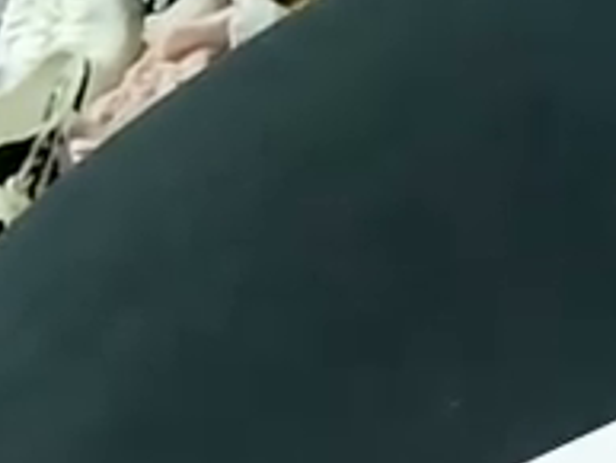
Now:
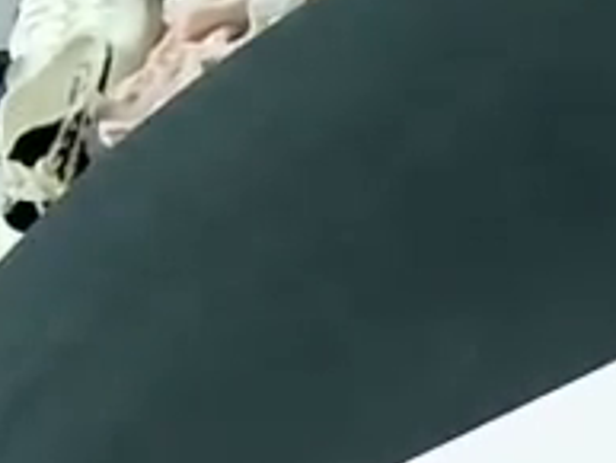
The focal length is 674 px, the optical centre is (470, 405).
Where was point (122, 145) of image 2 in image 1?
[89, 161]
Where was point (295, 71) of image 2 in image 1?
[274, 89]
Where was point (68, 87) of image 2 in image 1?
[44, 104]
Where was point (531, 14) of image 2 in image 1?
[529, 35]
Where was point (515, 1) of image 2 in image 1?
[512, 21]
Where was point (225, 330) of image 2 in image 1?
[184, 370]
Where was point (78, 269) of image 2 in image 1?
[39, 294]
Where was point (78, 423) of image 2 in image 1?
[27, 462]
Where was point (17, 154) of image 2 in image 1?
out of view
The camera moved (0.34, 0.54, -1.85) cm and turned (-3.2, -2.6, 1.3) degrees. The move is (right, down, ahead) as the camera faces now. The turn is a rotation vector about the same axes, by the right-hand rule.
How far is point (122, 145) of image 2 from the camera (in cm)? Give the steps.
Same point in image 1: (89, 161)
Lens distortion: too large to triangulate
Depth ≈ 24.3 cm
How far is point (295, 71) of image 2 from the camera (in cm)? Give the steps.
Same point in image 1: (274, 89)
Lens distortion: too large to triangulate
Depth ≈ 21.7 cm
